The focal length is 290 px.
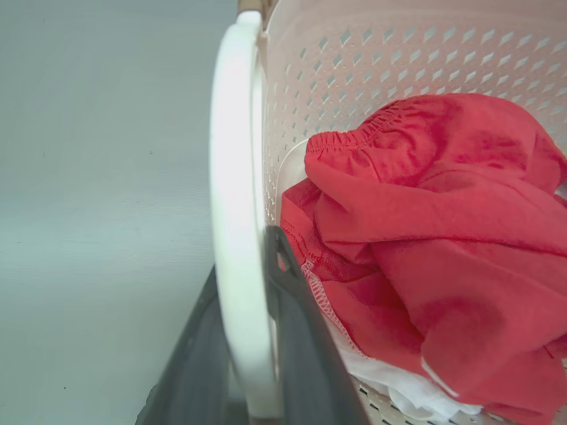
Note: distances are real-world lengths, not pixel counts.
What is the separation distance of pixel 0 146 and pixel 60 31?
0.171 metres

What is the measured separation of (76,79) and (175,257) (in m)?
0.264

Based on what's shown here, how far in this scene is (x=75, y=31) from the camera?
354 mm

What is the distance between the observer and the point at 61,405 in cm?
23.7

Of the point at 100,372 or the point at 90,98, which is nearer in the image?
the point at 100,372

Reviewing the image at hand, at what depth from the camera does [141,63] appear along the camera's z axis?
368 millimetres

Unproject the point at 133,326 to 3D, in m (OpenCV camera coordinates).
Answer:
(-0.162, 0.124, 0.292)

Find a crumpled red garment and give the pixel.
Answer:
(453, 236)

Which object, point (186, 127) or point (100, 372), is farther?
point (186, 127)

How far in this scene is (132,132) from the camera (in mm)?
350

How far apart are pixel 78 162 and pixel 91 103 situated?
7.9cm

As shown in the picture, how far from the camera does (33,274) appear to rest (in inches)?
11.53

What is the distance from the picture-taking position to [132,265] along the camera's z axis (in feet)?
1.048

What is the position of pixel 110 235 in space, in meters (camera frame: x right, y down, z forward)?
(-0.204, 0.027, 0.321)

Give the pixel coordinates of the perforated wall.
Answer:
(406, 59)

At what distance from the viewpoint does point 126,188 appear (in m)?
0.336

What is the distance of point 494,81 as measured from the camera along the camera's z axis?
0.212 meters

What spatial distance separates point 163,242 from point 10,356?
0.665 ft
